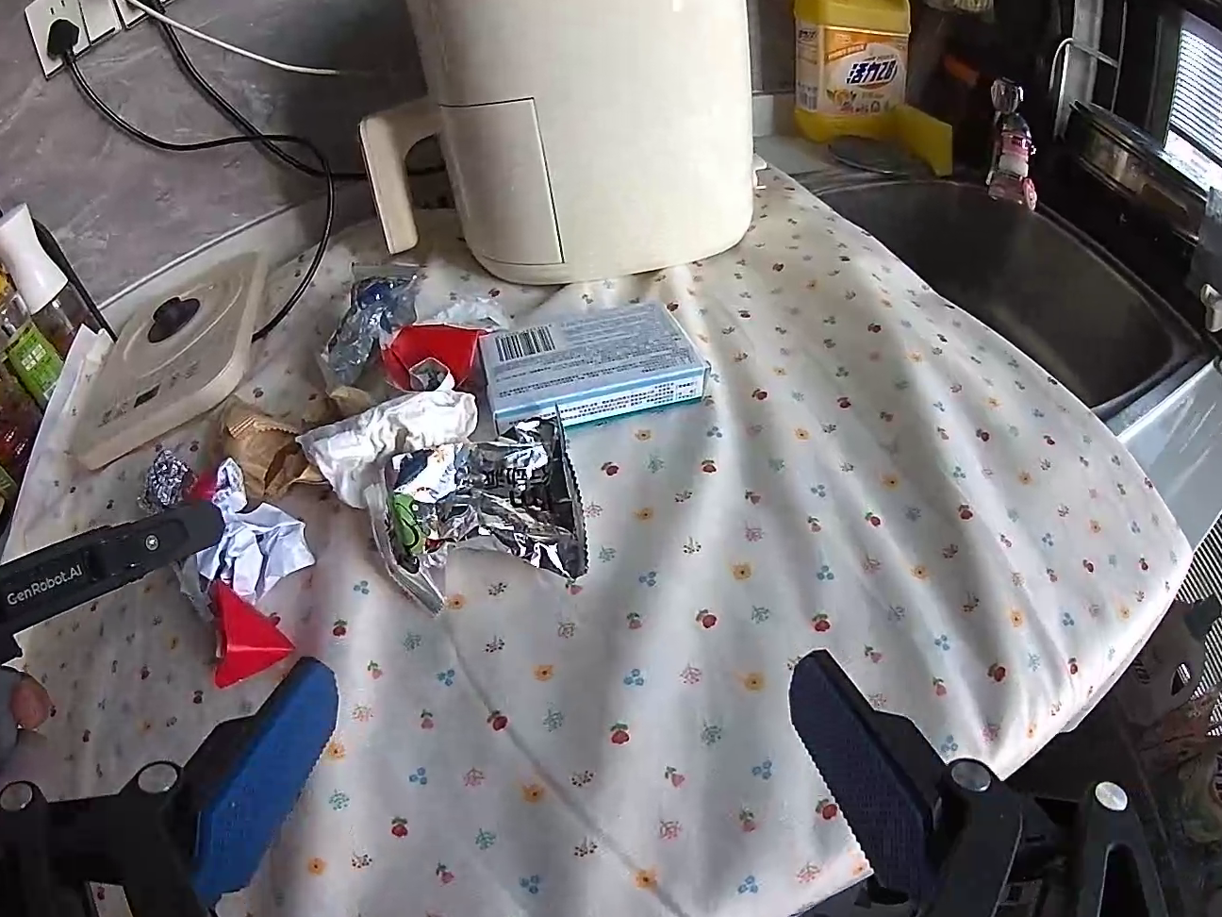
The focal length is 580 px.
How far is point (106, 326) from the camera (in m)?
0.443
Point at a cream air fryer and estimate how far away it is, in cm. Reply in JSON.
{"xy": [579, 25], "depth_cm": 22.4}
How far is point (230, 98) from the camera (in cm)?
36.3
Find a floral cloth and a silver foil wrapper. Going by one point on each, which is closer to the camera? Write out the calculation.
Floral cloth: pixel (558, 788), depth ≈ 18.4 cm
Silver foil wrapper: pixel (505, 494), depth ≈ 24.0 cm
Comparison: 18.4 < 24.0
Closer to the camera: floral cloth
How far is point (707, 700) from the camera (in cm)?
19.6
